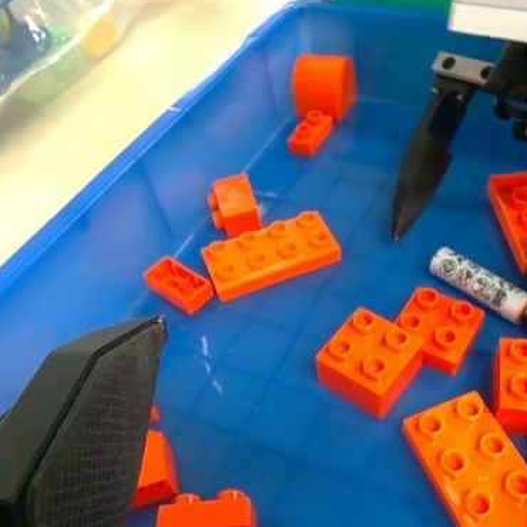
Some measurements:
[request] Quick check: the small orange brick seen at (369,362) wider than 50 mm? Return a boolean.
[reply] false
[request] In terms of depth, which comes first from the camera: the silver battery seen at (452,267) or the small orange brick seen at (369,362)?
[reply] the small orange brick
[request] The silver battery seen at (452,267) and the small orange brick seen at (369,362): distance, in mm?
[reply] 65 mm
